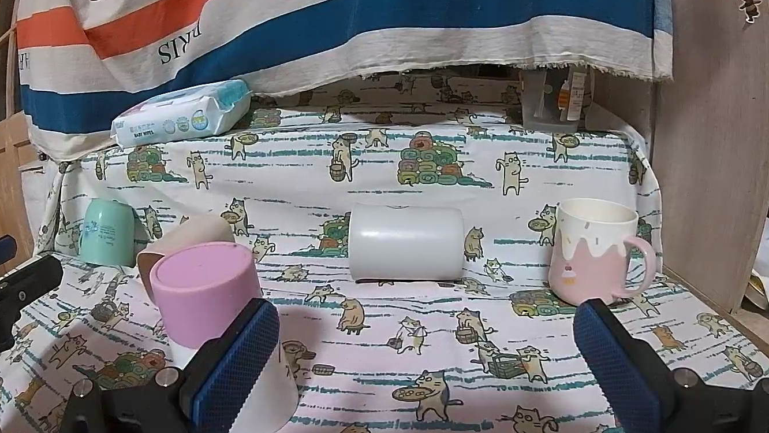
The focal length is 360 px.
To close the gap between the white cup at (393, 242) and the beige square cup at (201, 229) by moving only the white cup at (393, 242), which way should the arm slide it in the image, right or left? left
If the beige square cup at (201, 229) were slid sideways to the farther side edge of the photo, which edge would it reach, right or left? right
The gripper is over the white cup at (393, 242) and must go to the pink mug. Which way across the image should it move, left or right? right
